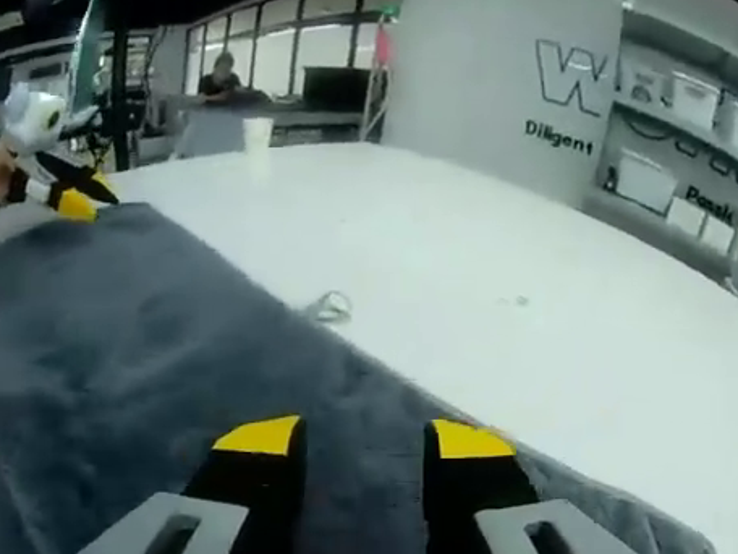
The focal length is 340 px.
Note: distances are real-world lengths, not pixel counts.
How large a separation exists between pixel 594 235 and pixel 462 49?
224.5 cm

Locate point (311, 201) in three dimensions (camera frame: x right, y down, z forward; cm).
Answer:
(-8.3, -11.0, 48.8)

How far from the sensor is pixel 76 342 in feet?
0.559

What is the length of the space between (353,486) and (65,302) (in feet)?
0.861

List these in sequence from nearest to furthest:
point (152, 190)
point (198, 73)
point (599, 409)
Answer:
point (599, 409), point (152, 190), point (198, 73)

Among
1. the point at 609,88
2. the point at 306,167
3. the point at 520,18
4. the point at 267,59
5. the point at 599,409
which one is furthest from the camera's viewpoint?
the point at 267,59

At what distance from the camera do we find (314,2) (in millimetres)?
3214

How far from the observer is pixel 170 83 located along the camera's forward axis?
4624mm

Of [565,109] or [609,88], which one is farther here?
[565,109]

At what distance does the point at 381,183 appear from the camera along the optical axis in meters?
0.634

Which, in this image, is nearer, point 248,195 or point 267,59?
point 248,195

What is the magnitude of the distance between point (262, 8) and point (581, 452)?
550.9cm

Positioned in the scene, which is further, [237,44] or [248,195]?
[237,44]

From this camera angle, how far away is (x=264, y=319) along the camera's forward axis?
0.769 feet

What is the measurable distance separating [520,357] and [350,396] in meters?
0.143

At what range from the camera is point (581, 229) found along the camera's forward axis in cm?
61.2

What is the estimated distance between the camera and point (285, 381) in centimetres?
18.9

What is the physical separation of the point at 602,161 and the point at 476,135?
987mm

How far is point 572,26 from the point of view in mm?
1612

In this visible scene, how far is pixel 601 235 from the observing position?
608 mm

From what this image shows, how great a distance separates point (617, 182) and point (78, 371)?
2.264 m

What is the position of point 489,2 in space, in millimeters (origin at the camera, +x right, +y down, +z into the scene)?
(937, -2038, 1837)

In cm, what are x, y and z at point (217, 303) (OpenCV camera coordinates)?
(-11.4, 2.1, 24.1)
